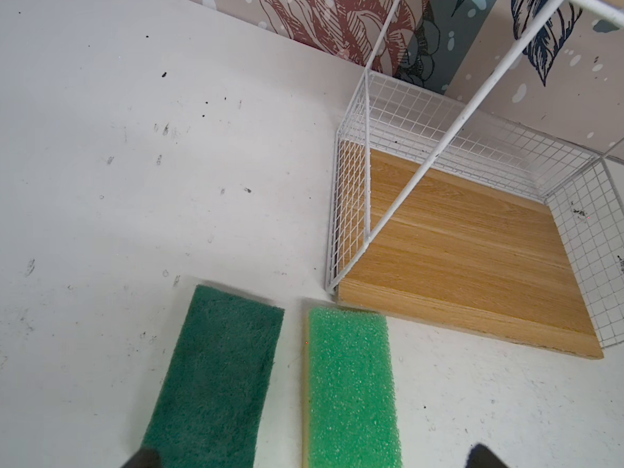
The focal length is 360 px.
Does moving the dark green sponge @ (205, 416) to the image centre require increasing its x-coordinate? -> yes
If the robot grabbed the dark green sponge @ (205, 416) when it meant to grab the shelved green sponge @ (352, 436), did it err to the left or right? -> left
